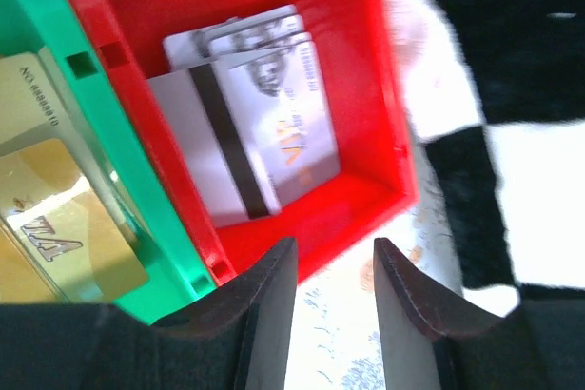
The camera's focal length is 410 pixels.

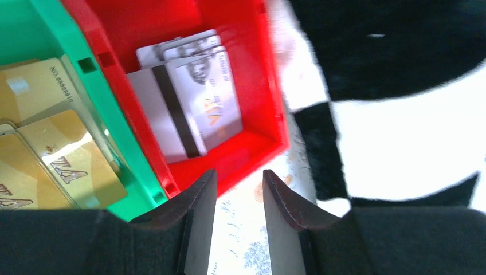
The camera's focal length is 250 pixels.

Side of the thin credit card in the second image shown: left.
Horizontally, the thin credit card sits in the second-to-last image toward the left.
